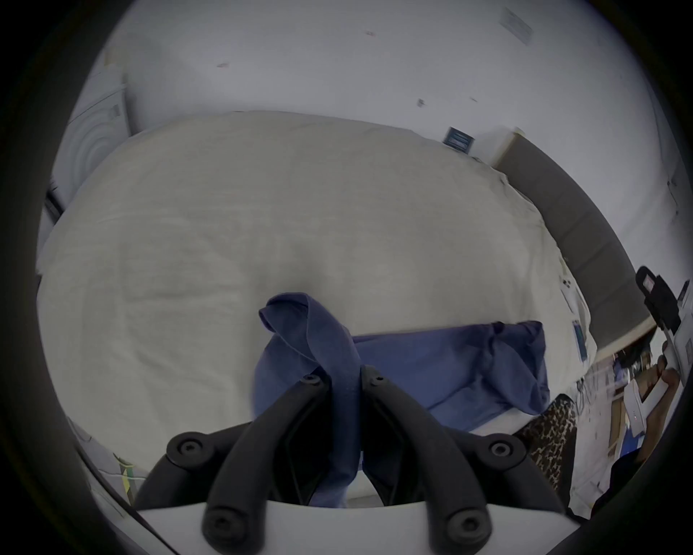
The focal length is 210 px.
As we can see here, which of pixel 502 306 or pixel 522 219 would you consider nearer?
pixel 502 306

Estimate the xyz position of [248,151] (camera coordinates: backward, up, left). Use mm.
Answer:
(-422, 325, 253)

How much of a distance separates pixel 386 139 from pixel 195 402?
89.7cm

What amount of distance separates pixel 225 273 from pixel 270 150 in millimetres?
378

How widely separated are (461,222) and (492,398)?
39.6cm

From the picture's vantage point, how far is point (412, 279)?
0.320 metres

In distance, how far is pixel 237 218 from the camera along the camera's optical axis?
30.3cm

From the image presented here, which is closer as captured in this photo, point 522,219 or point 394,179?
point 394,179

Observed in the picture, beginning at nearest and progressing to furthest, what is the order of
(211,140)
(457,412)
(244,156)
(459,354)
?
(457,412), (459,354), (244,156), (211,140)

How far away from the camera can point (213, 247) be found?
267 mm

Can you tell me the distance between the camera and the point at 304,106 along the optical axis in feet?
2.430

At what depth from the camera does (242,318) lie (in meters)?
0.228

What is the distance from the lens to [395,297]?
0.295 meters

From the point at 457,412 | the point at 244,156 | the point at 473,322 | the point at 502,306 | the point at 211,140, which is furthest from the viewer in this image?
the point at 211,140

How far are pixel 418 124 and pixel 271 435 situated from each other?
1.230 meters

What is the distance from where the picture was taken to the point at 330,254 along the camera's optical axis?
1.007ft

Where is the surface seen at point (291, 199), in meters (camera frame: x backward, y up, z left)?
(-0.350, 0.144, 0.103)

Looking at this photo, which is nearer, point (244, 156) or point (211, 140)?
point (244, 156)

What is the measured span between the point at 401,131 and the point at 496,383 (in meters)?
1.034

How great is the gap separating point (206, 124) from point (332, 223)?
2.435 feet

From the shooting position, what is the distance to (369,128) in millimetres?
703

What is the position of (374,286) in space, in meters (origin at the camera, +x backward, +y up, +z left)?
(-0.296, -0.012, -0.040)

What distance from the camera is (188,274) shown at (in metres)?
0.236
